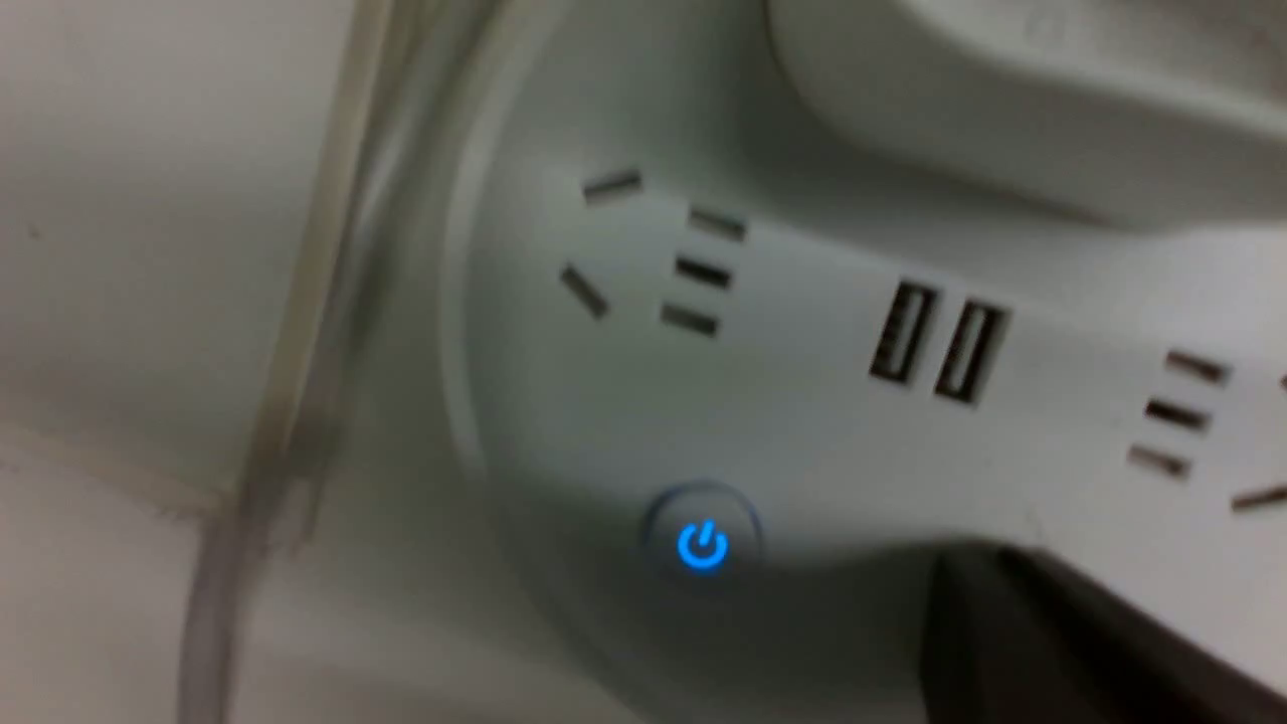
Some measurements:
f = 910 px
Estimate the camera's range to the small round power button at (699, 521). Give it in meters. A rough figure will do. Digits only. 0.12
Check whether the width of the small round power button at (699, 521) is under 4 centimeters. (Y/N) Y
